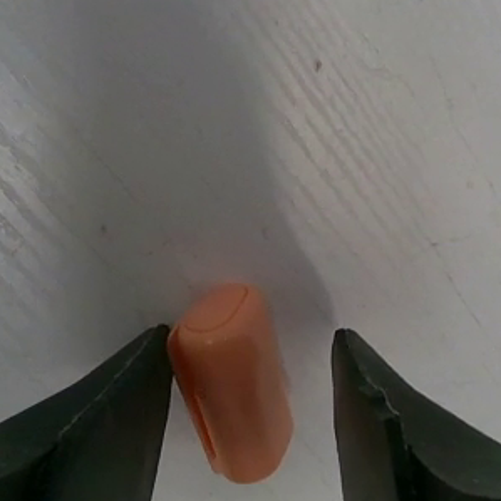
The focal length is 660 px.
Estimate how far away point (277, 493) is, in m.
0.176
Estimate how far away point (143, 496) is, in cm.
11.5
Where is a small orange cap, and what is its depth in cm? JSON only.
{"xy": [223, 344], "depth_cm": 12.9}
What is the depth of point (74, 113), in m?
0.125
